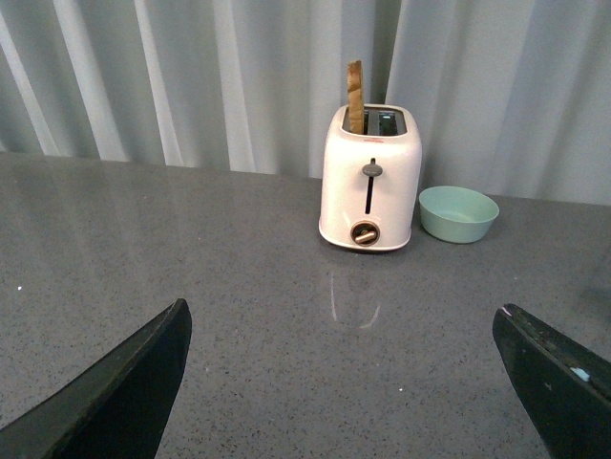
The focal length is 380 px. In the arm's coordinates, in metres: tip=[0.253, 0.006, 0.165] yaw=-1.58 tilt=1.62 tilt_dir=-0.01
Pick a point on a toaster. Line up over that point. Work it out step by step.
Toaster: at (372, 167)
Spot straight below the gripper: below the picture
Gap right in the picture ≈ 0.073 m
Gap up in the picture ≈ 0.357 m
Picture right, in the arm's axes = (cos(yaw), sin(yaw)) = (cos(-1.58), sin(-1.58)) = (-0.009, -1.000)
Picture up, in the arm's axes = (-sin(yaw), cos(yaw)) = (1.000, -0.009)
Move = gap right · picture right + gap up · picture up = 0.073 · (-0.009, -1.000) + 0.357 · (1.000, -0.009) = (0.356, -0.076) m
New position = tip + move = (0.253, 0.006) + (0.356, -0.076) = (0.609, -0.070) m
Distance to move = √(0.356² + (-0.076)²) = 0.364 m
Lined up before the move (within 0.02 m)? 0.364 ≥ 0.02, so no
